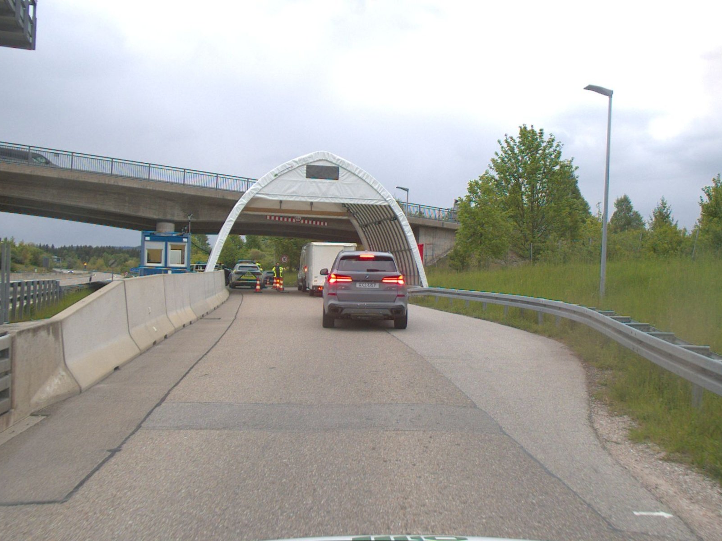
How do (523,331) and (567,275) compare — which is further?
(567,275)

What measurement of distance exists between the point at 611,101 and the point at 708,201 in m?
15.0

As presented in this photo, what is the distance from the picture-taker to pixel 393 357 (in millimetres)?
11760

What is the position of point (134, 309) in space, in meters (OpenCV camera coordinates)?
(-3.73, 0.62, 12.07)

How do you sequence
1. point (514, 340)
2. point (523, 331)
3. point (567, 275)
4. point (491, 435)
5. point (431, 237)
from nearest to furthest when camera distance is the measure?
point (491, 435) → point (514, 340) → point (523, 331) → point (567, 275) → point (431, 237)

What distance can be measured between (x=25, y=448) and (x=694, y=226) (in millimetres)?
28505

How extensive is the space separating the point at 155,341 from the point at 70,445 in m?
6.93

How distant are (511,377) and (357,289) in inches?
251

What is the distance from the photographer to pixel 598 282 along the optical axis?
21.7 metres

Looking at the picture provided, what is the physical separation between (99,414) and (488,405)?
4106 millimetres

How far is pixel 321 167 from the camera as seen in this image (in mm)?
35255

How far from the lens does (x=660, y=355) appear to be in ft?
28.2

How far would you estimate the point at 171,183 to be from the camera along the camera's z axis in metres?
52.5

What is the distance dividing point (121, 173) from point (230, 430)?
1729 inches

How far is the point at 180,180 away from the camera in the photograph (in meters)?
50.1

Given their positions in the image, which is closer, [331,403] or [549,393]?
[331,403]

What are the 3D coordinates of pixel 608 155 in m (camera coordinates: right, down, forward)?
(7.09, -3.14, 20.69)

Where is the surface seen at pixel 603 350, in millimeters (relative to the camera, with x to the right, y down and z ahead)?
(4136, 1293, 12351)

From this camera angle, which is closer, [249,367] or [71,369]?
[71,369]

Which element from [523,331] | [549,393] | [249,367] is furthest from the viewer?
[523,331]

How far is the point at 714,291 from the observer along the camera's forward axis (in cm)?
1555

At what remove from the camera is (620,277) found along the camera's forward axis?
2139 cm

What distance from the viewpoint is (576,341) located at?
45.5 ft
